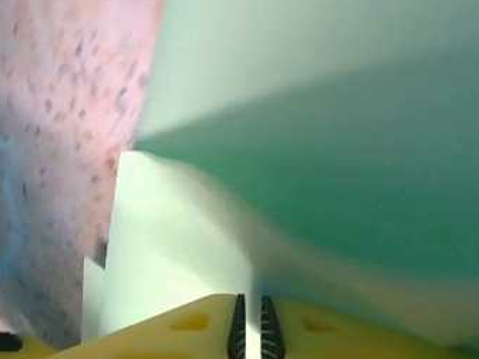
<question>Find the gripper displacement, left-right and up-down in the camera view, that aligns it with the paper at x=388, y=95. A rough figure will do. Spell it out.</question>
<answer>Two centimetres to the right; four centimetres up</answer>
